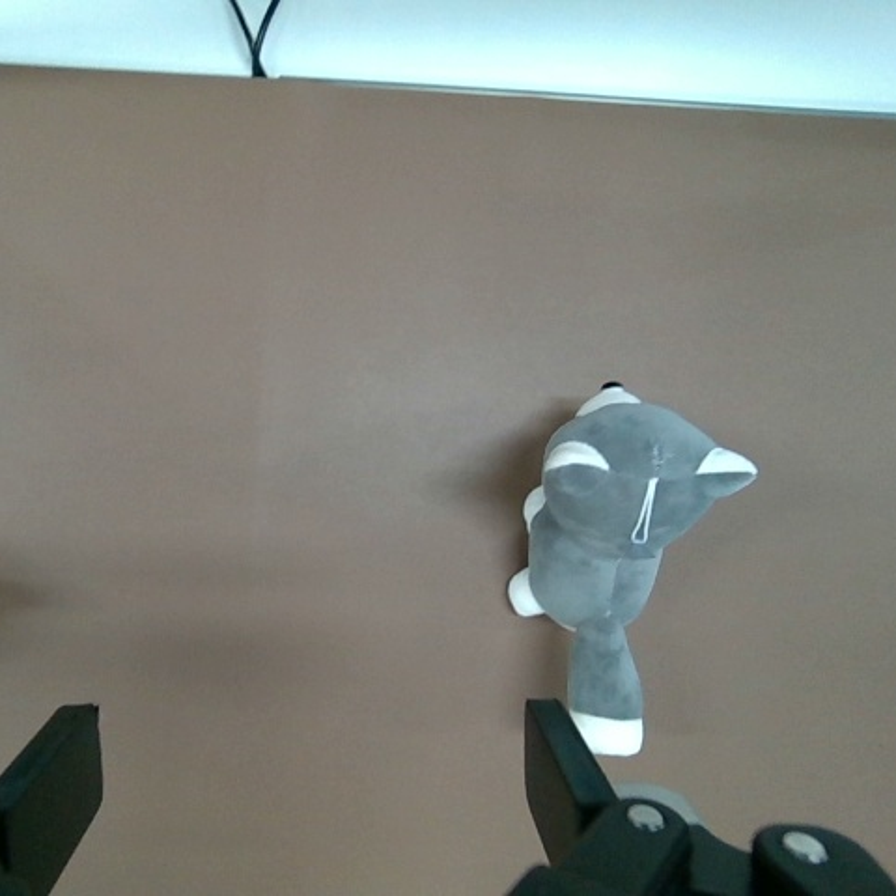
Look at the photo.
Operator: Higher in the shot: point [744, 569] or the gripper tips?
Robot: Point [744, 569]
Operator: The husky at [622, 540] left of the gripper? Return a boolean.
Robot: False
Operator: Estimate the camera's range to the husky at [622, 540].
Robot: Approx. 19.8 inches
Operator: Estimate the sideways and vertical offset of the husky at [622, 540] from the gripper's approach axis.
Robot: Right 7.7 inches and down 1.7 inches
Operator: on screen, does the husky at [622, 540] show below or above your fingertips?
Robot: Above
